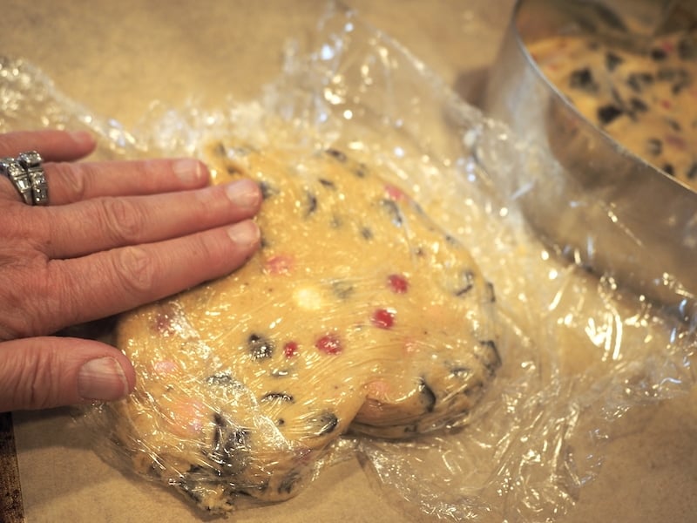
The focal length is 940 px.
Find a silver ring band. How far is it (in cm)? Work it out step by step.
Pixel: (35, 176)
Opposite edges: (27, 151), (44, 204)
Apparent size = sqrt((44 - 27)^2 + (204 - 151)^2) = 56 px
Physical size ≈ 1.8 cm
Depth = focal length * physical size / apparent size = 940 * 1.8 / 56 = 30.2 cm
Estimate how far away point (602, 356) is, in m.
0.355
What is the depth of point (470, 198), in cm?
39.5
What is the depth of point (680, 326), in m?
0.362
